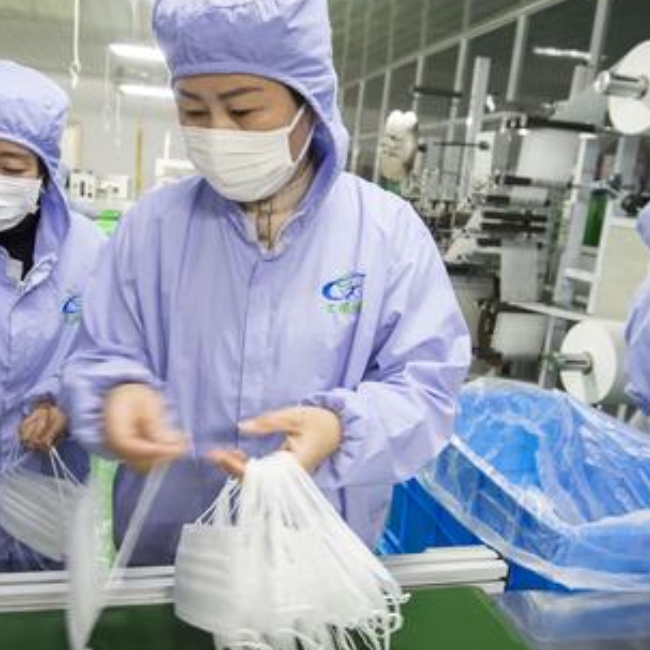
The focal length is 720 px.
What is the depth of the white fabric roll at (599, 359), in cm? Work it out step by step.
Opposite edges: (591, 318), (591, 405)
Actual size ≈ 35.1 cm
Apparent size = 405 - 318 = 87 px
Depth = focal length · actual size / apparent size = 720 · 35.1 / 87 = 290.5 cm
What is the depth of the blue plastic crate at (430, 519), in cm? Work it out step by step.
Opposite edges: (379, 541), (482, 541)
Actual size ≈ 25.1 cm
Apparent size = 482 - 379 = 103 px
Depth = focal length · actual size / apparent size = 720 · 25.1 / 103 = 175.5 cm
